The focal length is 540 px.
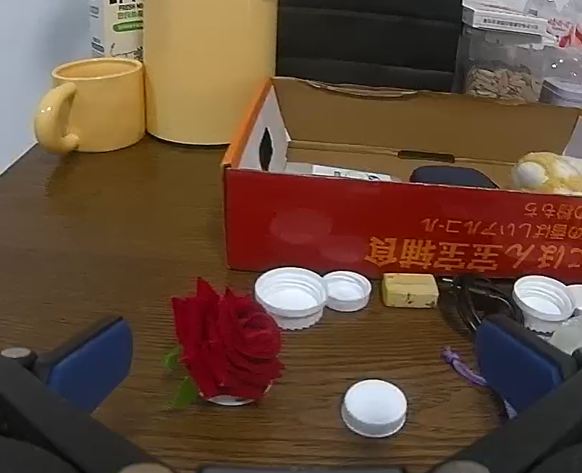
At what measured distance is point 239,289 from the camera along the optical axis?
12.93 inches

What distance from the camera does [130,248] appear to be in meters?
0.363

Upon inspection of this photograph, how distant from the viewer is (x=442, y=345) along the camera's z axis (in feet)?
0.940

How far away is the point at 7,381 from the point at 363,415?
17.8cm

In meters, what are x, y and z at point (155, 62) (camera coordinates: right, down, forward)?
(-0.134, -0.168, 0.500)

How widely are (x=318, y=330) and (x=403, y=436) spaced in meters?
0.083

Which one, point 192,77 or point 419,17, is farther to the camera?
point 419,17

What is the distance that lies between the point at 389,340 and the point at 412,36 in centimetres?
44.2

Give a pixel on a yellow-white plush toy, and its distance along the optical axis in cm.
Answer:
[561, 174], 36.9 cm

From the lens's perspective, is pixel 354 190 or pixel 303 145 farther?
pixel 303 145

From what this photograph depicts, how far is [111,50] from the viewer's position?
56.0cm

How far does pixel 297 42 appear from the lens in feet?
2.041

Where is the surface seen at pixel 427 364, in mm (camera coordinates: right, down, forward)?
(71, 68, 274)

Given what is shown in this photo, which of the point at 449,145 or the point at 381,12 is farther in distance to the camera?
the point at 381,12

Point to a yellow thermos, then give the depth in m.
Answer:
(214, 21), 0.471 m

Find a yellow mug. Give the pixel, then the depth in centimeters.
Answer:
[94, 105], 48.3 centimeters

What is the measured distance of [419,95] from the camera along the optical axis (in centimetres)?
49.7

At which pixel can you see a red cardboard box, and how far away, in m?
[461,243], 0.319 m

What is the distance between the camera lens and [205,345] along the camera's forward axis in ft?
0.737

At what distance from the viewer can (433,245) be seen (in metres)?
0.322

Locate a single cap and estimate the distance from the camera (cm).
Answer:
(373, 407), 23.6 cm

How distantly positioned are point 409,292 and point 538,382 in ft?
0.673
